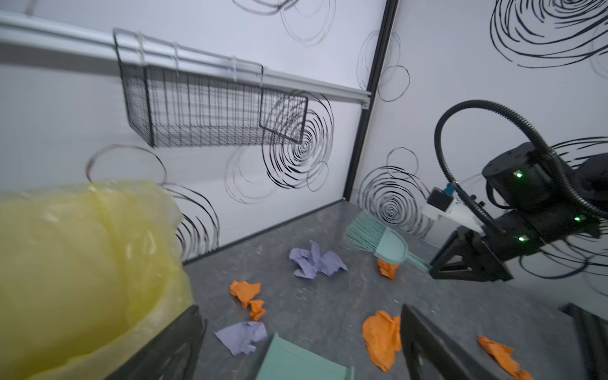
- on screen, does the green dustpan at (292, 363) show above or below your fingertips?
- below
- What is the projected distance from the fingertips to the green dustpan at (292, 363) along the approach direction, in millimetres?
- around 139mm
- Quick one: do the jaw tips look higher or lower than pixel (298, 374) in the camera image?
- higher
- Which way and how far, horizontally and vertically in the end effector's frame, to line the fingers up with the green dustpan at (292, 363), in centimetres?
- 1.4cm left, 31.4cm down
